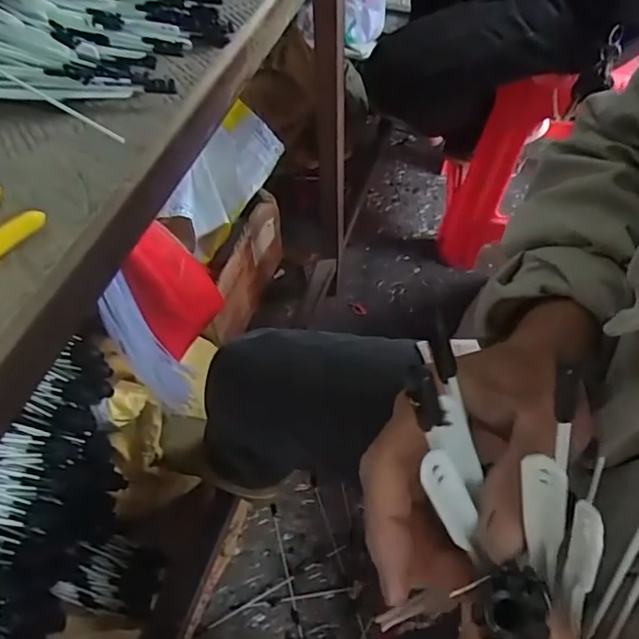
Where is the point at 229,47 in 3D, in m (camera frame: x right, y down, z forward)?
(-0.072, -0.217, 0.437)

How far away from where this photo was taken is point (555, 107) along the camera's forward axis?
985 mm

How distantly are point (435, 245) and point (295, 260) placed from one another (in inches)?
14.07

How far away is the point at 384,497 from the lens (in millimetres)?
178

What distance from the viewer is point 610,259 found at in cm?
27.7

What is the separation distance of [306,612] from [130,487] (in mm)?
357

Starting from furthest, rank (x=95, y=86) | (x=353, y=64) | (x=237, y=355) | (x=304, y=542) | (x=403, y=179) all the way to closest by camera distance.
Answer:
(x=353, y=64) → (x=403, y=179) → (x=304, y=542) → (x=237, y=355) → (x=95, y=86)

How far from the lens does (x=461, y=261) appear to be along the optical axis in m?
1.36

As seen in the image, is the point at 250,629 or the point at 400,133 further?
the point at 400,133

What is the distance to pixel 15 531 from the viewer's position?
619 mm

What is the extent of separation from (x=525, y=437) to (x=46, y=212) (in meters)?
0.28

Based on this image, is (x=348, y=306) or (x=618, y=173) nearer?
(x=618, y=173)

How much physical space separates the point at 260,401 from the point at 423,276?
0.93 metres

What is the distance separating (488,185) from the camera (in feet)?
3.80

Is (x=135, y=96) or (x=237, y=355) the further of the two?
(x=237, y=355)

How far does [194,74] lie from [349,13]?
1506 mm

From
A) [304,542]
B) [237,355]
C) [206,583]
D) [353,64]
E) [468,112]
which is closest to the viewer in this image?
[237,355]

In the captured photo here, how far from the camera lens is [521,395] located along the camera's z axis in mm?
202

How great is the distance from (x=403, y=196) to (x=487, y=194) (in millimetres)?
392

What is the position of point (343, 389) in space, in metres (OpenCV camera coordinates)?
(0.021, 0.061, 0.476)

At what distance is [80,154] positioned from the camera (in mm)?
356

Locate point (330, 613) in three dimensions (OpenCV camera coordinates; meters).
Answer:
(0.018, 0.487, 0.907)

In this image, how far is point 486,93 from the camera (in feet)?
3.35
